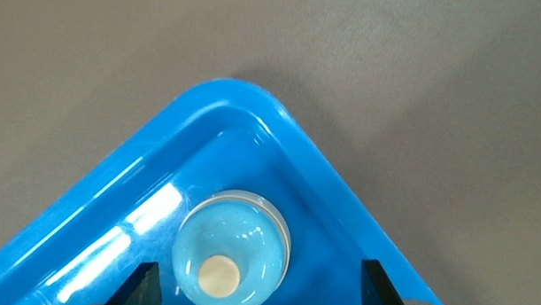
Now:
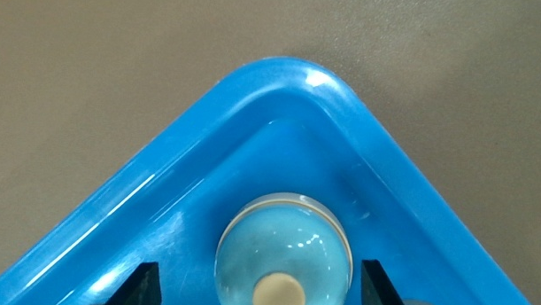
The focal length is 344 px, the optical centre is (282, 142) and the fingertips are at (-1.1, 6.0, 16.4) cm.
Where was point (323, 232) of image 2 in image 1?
[264, 225]
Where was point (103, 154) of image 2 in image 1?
[84, 153]
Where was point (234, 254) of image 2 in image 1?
[187, 238]
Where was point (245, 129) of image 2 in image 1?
[202, 136]
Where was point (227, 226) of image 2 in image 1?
[187, 216]
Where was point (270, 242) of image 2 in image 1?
[216, 230]
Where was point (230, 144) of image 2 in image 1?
[190, 148]
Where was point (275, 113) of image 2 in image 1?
[226, 124]
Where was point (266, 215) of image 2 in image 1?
[217, 208]
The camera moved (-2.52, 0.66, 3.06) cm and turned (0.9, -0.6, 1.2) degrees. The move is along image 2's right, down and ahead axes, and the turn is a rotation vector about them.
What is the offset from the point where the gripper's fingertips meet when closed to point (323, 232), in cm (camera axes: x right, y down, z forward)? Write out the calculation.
In image 1: (264, 225)
Lens distortion: small
With the camera's turn undone = (264, 225) rotated by (-0.9, 0.6, -1.2) degrees = (269, 231)
Shift in x = 269 - 323 = -54 px
Pixels from centre = 269 - 282 = -13 px
Depth = (focal length · move right - pixels from centre · move ahead) / shift = (344 · (-2.52) - (-13) · 3.06) / (-54) = (-866.88 - (-39.78)) / (-54) = -827.1 / (-54) = 15.3 cm
Right of the camera = (x - centre x) · depth / focal length = (323 - 282) · 15.3 / 344 = 1.8 cm
Down from the camera = (y - centre y) · depth / focal length = (232 - 142) · 15.3 / 344 = 4.0 cm
Offset = (right, down, depth) - fingertips = (1.8, 4.0, 15.3) - (-1.1, 6.0, 16.4) = (2.9, -2.0, -1.1) cm
Would closing now pinch that exact spot? no
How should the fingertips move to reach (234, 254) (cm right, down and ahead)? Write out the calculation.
In image 1: (187, 238)
Lens distortion: small
With the camera's turn undone = (187, 238) rotated by (-0.9, 0.6, -1.2) degrees = (193, 246)
Shift in x = 193 - 234 = -41 px
Pixels from centre = 193 - 282 = -89 px
Depth = (focal length · move right - pixels from centre · move ahead) / shift = (344 · (-2.52) - (-89) · 3.06) / (-41) = (-866.88 - (-272.34)) / (-41) = -594.54 / (-41) = 14.5 cm
Right of the camera = (x - centre x) · depth / focal length = (234 - 282) · 14.5 / 344 = -2.0 cm
Down from the camera = (y - centre y) · depth / focal length = (254 - 142) · 14.5 / 344 = 4.7 cm
Offset = (right, down, depth) - fingertips = (-2.0, 4.7, 14.5) - (-1.1, 6.0, 16.4) = (-0.9, -1.3, -1.9) cm
Would closing now pinch that exact spot? maybe
